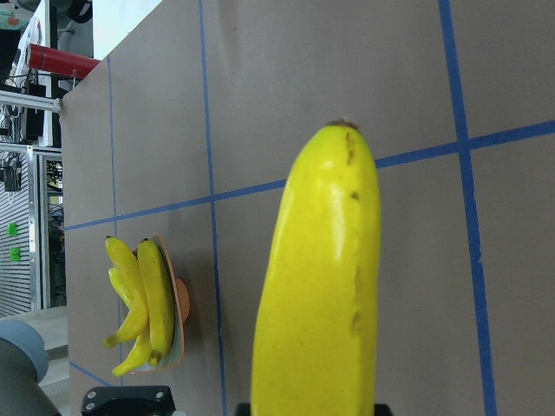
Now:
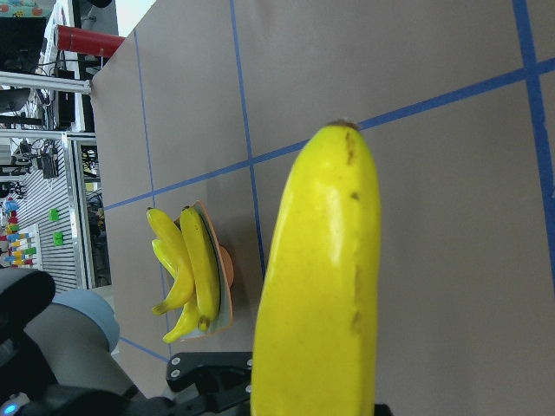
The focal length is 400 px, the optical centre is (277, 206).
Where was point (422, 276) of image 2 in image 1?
hidden
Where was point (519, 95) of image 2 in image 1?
[453, 166]
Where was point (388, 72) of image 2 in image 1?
hidden
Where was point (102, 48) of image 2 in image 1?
[75, 70]
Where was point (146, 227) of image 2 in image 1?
[105, 254]
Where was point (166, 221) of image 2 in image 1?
[124, 251]
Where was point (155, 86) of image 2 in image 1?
[125, 113]
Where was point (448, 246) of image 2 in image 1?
[389, 299]
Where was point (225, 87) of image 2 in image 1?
[192, 124]
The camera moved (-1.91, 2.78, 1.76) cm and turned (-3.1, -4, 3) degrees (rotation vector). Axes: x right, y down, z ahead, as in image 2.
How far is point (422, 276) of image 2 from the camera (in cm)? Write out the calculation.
Same point in image 1: hidden, so can't triangulate
Depth by eye ~ 41.8 cm
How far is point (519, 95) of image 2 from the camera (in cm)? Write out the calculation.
Same point in image 1: (453, 166)
Lens distortion: small
With the camera's turn undone = (453, 166) rotated by (3.1, 4, -3) degrees = (486, 132)
Shift in y = 132 - 95 = 37 px
Pixels from centre = 132 - 206 = -74 px
Depth = (focal length * move down - pixels from centre * move ahead) / shift = (400 * 2.78 - (-74) * 1.76) / 37 = (1112 - (-130.24)) / 37 = 1242.24 / 37 = 33.6 cm
